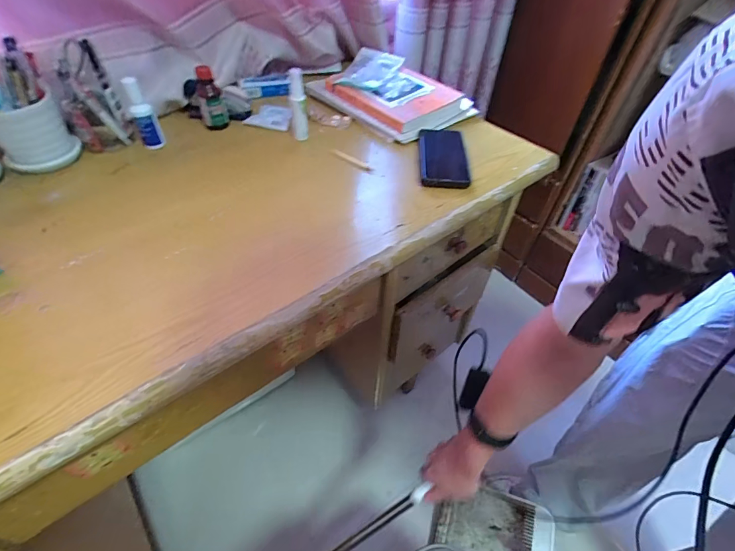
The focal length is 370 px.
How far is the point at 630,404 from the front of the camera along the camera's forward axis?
581 millimetres

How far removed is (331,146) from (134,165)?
0.323 meters

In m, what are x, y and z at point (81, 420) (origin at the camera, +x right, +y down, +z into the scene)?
(-0.249, 0.127, 0.324)

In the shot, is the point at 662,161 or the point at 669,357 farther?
the point at 669,357

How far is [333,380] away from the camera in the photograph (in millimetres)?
1118

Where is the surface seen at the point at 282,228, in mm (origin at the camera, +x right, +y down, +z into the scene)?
(-111, -61, 480)

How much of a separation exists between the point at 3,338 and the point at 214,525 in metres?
0.761

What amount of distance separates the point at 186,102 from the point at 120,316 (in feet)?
1.569

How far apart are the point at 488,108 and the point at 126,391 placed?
1.254 meters

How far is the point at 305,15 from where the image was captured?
2.411 ft

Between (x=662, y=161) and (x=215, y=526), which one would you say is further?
(x=215, y=526)

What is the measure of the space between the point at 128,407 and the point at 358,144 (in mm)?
514

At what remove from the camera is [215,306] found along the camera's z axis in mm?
412

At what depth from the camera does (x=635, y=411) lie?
1.906 ft

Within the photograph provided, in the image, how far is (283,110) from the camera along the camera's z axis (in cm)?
70.8

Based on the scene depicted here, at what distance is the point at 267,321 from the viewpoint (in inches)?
16.07

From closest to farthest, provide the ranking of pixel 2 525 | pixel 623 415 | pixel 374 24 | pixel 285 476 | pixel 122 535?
pixel 2 525 < pixel 623 415 < pixel 122 535 < pixel 374 24 < pixel 285 476

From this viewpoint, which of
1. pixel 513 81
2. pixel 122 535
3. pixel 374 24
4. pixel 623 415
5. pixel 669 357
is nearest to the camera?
pixel 669 357

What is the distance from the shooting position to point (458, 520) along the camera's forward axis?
0.908 meters

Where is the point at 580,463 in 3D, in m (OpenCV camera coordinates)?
(0.439, 0.388, 0.766)

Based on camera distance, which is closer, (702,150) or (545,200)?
(702,150)

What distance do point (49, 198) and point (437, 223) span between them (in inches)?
22.08

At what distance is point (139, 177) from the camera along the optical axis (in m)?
0.586
